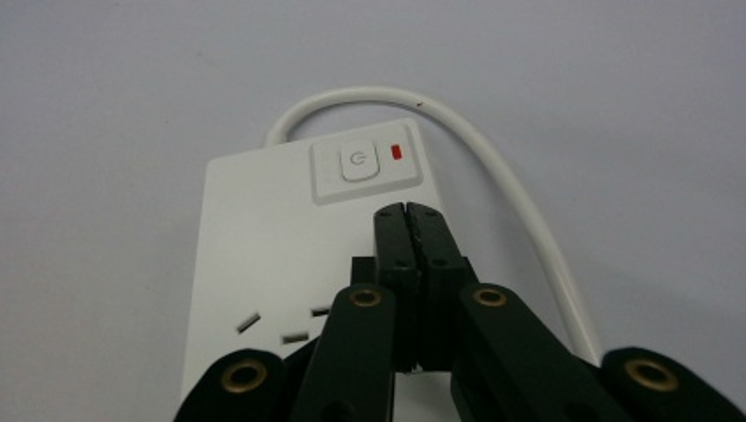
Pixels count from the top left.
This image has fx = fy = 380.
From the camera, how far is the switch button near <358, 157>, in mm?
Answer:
Estimated at 137 mm.
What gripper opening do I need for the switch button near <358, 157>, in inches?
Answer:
Maybe 0.5 in.
